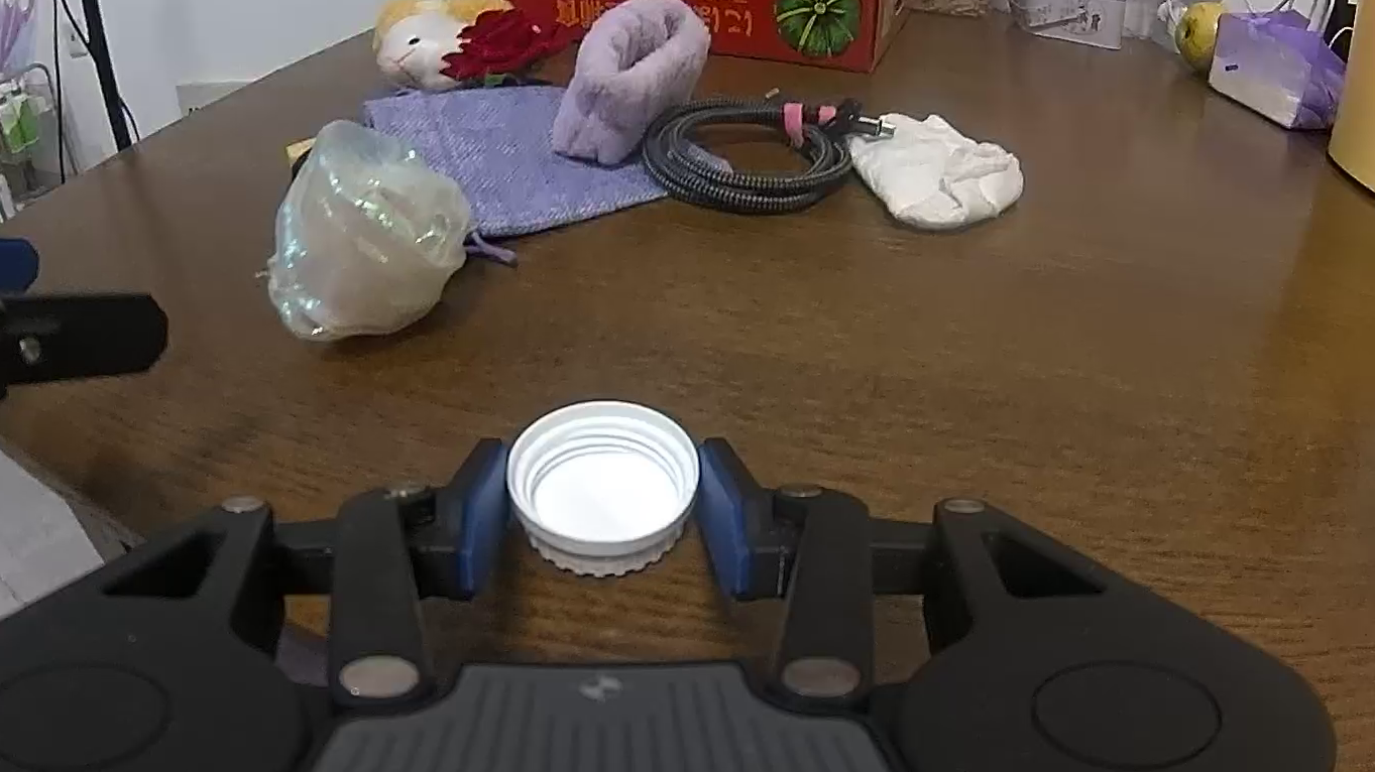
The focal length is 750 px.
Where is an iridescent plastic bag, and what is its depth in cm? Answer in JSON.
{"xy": [374, 229], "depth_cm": 20.5}
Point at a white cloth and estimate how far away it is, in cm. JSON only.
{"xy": [934, 178], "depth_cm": 28.9}
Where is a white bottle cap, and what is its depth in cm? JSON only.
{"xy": [603, 475], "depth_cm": 14.4}
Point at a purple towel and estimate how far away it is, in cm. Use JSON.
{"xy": [480, 138], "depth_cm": 30.9}
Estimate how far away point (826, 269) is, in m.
0.253
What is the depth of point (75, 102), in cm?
142.2
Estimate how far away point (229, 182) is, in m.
0.364
